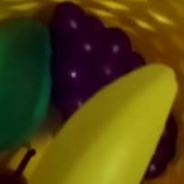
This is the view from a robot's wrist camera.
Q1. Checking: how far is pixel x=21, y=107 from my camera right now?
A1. Pixel x=21, y=107 sits about 18.2 centimeters away.

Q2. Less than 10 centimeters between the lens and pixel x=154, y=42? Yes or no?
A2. no

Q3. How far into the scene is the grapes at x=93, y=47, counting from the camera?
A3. Depth: 19.3 centimeters.

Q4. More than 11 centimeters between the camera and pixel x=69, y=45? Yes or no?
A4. yes

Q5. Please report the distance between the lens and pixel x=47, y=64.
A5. Somewhere near 19.2 centimeters.

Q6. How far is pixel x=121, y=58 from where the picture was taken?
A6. Roughly 19.7 centimeters.

